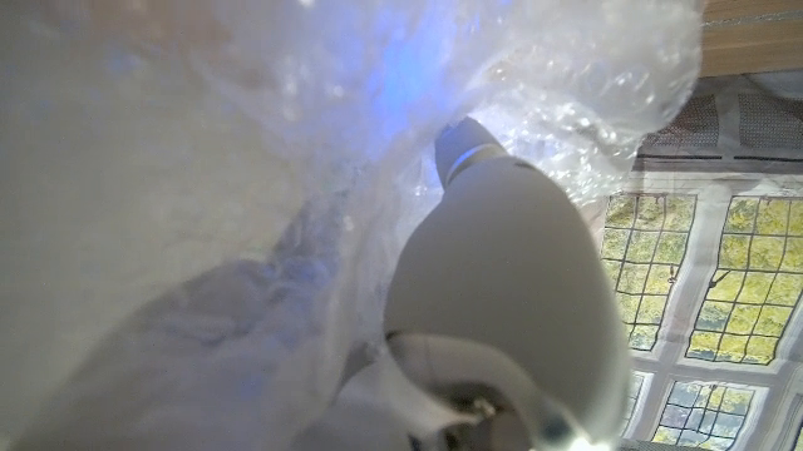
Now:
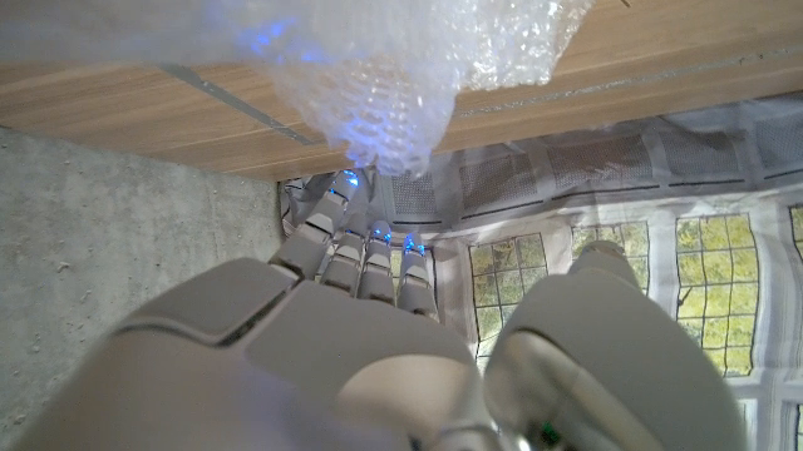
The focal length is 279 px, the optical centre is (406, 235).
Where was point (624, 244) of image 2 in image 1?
[665, 217]
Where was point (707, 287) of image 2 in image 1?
[747, 272]
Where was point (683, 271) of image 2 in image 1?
[724, 252]
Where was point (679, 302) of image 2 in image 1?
[711, 284]
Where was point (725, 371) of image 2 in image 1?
[743, 357]
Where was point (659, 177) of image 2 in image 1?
[724, 147]
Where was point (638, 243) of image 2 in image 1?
[681, 217]
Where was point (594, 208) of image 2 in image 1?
[640, 174]
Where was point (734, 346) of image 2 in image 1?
[760, 335]
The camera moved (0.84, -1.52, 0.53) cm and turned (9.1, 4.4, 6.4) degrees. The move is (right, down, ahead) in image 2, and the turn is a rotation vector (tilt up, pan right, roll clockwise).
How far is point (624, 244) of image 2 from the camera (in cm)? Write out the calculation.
Match in image 1: (665, 217)
Lens distortion: small
Corrected for the turn = (665, 217) rotated by (-9.1, -4.4, -6.4) degrees = (626, 235)
Disparity in y = 235 - 244 = -9 px, too small to triangulate
Depth ~ 60.2 cm
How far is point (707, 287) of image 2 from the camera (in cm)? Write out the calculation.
Match in image 1: (747, 272)
Lens distortion: small
Corrected for the turn = (747, 272) rotated by (-9.1, -4.4, -6.4) degrees = (709, 278)
Disparity in y = 278 - 287 = -9 px, too small to triangulate
Depth ~ 60.3 cm
